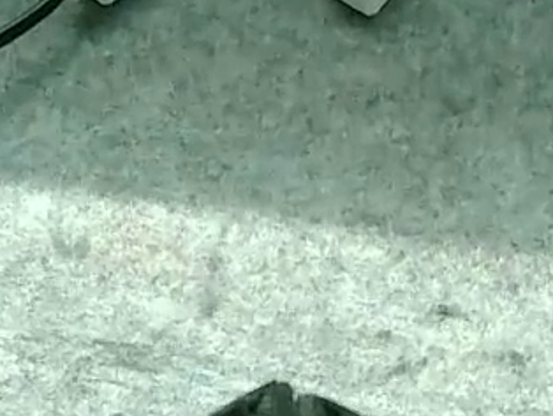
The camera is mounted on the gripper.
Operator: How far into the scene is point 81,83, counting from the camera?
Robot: 25.3 cm.
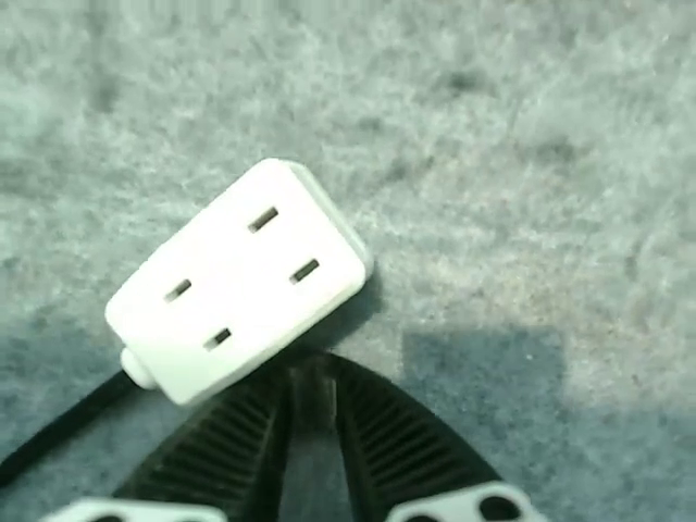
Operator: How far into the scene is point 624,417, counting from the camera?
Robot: 12.2 cm.
